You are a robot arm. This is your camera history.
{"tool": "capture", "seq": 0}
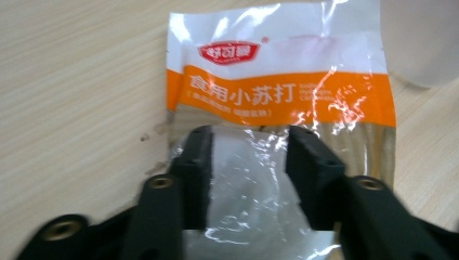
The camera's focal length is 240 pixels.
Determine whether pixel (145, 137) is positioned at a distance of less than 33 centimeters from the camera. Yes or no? Yes
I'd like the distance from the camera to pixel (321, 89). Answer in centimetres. 16.4 centimeters
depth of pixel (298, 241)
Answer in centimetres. 11.7 centimeters
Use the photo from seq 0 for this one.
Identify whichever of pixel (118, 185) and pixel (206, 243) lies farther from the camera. Pixel (118, 185)
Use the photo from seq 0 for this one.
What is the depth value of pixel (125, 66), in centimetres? 18.8 centimeters
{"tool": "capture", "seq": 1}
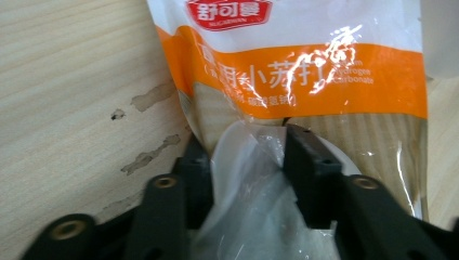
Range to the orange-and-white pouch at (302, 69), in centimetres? 12.1 centimeters
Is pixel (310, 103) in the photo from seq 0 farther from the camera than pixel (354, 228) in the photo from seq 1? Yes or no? Yes
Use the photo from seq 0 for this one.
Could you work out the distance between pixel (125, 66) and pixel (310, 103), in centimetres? 14.5 centimeters
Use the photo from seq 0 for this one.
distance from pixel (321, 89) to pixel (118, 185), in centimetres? 14.8 centimeters
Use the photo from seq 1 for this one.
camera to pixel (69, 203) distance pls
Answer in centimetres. 9.2 centimeters
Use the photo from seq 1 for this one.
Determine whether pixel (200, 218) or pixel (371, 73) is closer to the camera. Pixel (200, 218)
